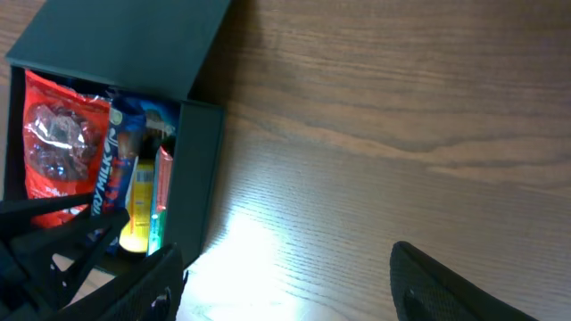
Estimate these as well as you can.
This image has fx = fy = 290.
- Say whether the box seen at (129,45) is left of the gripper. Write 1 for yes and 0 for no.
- 1
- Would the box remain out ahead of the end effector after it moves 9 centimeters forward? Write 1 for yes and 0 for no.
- 1
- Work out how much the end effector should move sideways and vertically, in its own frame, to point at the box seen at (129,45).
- left: 14.2 centimeters, up: 5.7 centimeters
